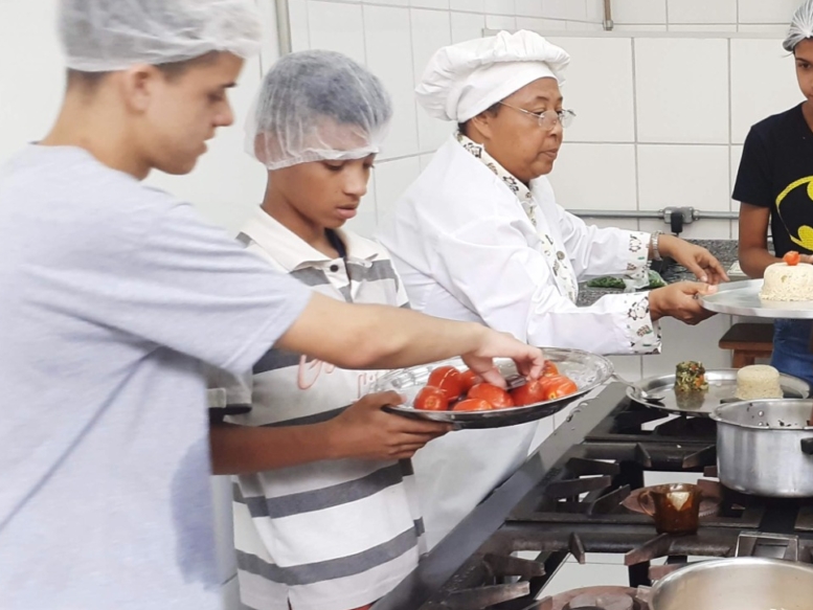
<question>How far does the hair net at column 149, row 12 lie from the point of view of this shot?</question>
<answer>191.6 cm</answer>
